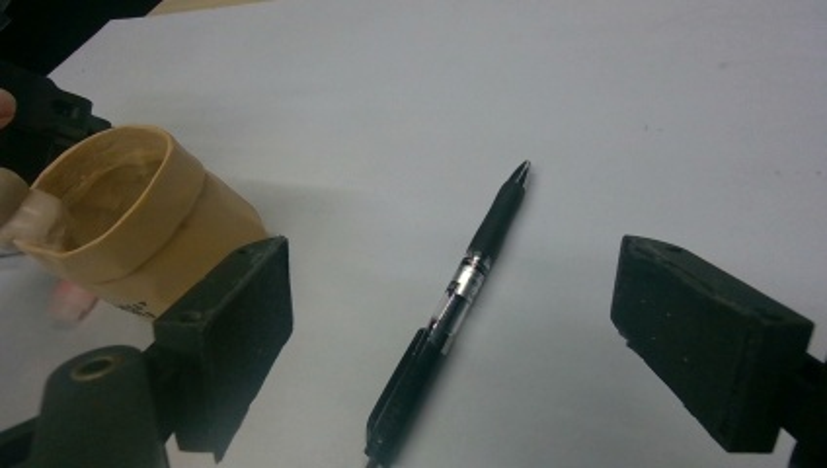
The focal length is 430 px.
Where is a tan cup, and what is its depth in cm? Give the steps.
Position in the image: (158, 219)
Opposite edges: (82, 285), (194, 158)
Size in pixels = √((194 - 82)² + (285 - 158)²) = 169 px
Physical size ≈ 6.3 cm
Distance from the camera = focal length × physical size / size in pixels = 430 × 6.3 / 169 = 16.0 cm
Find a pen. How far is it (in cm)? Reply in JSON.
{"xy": [394, 410], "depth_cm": 14.7}
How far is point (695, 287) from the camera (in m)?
0.072
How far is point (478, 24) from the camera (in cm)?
28.0
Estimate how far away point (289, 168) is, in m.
0.257
